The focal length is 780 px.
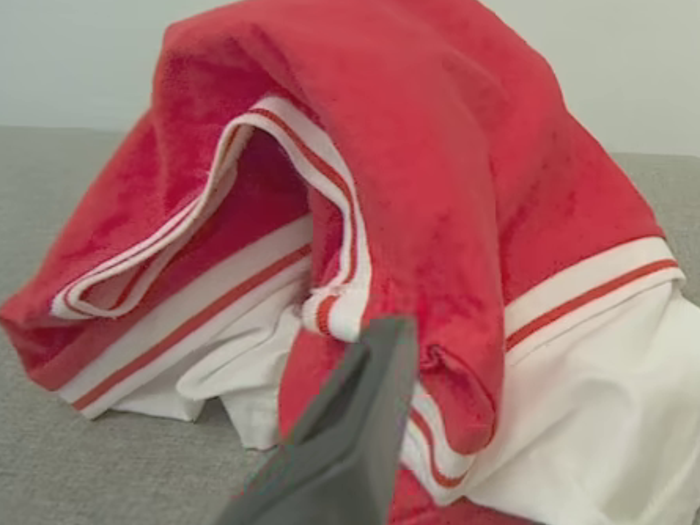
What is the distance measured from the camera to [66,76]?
78.7cm

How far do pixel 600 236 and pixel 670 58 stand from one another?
0.407 metres

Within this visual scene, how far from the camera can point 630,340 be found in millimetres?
222

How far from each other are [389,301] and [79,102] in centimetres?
65.8

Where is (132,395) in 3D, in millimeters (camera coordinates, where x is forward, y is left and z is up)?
(290, 70, -45)

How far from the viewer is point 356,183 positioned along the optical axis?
20.9 centimetres

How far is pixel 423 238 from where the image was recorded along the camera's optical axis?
201 millimetres

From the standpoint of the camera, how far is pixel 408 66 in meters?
0.227

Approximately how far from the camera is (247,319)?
273mm

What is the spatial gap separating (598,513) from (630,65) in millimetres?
509

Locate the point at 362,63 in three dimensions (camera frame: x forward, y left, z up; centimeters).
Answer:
(22.2, -0.4, 5.4)

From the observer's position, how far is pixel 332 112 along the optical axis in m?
0.212

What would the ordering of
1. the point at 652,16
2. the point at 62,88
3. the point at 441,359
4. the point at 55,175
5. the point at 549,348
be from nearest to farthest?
the point at 441,359 < the point at 549,348 < the point at 55,175 < the point at 652,16 < the point at 62,88

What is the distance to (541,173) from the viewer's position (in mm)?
261

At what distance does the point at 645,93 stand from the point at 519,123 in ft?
1.354

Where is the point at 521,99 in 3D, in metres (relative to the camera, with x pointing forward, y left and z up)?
(0.261, -0.056, 0.056)

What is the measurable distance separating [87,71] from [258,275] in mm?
567

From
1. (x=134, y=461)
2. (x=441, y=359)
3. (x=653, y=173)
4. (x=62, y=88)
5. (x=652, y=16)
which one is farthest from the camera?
(x=62, y=88)

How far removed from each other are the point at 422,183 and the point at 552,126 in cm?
8.1

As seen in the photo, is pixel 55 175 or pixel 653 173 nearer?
pixel 653 173

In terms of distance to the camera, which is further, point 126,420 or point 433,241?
point 126,420

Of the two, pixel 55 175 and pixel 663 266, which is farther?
pixel 55 175

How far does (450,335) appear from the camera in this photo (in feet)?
0.626
